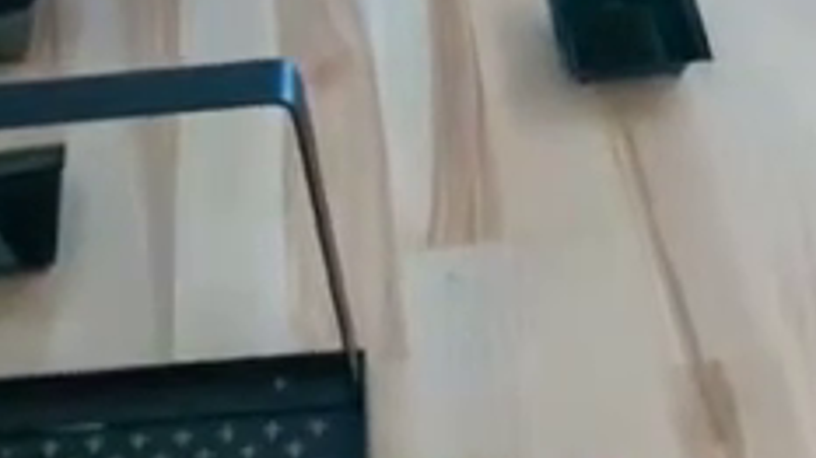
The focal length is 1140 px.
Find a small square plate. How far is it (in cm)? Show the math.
Position in the image: (628, 19)
Edges: (556, 28), (699, 13)
Size in pixels = √((699 - 556)² + (28 - 13)²) = 144 px
Real size ≈ 6.1 cm
Depth = focal length × real size / size in pixels = 1140 × 6.1 / 144 = 48.3 cm
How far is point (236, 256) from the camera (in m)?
0.45
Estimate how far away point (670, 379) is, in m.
0.41
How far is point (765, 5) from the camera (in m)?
0.50
